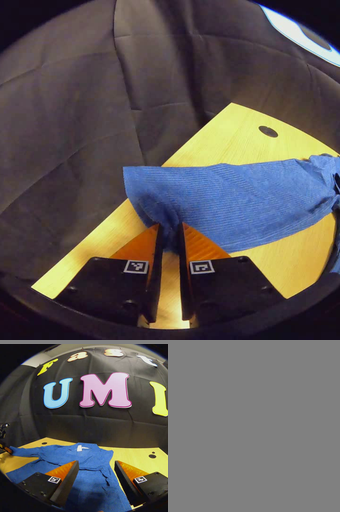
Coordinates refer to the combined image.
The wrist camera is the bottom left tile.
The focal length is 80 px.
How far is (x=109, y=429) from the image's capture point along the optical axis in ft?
1.567

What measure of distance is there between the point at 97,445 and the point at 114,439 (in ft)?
0.432

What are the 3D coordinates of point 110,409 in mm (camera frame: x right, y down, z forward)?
(160, -132, 436)

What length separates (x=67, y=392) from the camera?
517 millimetres

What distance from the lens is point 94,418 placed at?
495 millimetres

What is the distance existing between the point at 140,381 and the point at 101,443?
1.952 feet

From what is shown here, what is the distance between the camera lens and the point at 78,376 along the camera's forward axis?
45.6 cm

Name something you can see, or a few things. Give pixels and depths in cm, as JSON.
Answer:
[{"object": "garment", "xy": [88, 467], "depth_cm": 29.0}, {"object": "wooden table", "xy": [144, 463], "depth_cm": 24.9}]

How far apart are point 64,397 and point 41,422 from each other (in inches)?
16.57

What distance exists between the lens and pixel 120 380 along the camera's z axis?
0.348m

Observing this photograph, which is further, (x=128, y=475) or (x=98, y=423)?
(x=98, y=423)

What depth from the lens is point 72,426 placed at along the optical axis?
59.1 centimetres

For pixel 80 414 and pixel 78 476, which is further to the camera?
pixel 80 414

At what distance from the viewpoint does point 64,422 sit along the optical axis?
1.988 feet

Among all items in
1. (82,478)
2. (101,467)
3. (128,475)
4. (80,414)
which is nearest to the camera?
(128,475)

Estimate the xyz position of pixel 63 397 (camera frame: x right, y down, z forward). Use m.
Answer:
(-0.168, -0.269, 0.537)

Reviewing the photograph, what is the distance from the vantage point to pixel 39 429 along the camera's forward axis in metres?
0.793

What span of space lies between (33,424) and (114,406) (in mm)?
894
